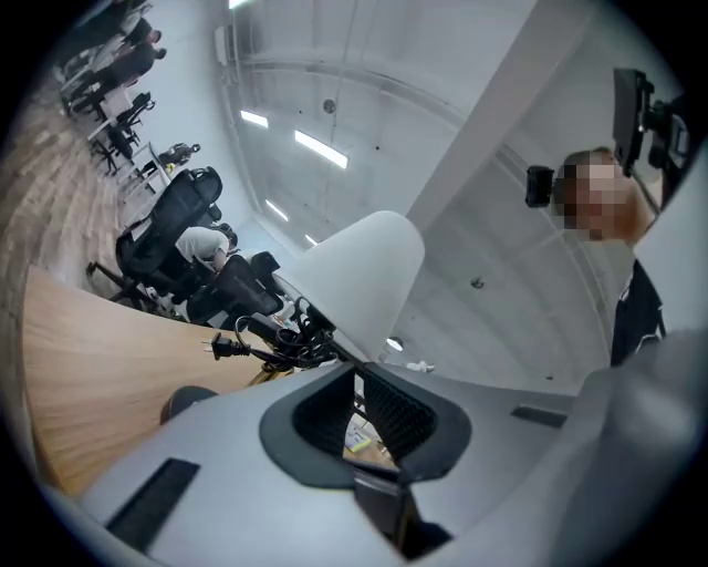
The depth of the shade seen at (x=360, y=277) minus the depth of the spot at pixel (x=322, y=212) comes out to -4.78 meters.
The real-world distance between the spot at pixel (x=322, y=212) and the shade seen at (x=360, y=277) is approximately 5.37 meters.
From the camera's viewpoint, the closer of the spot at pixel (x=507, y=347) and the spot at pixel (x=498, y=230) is the spot at pixel (x=498, y=230).
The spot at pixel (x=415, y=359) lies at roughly 6.63 meters from the camera.
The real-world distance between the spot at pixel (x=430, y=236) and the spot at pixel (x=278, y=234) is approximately 5.59 meters.
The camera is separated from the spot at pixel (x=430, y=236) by 3.00 meters.
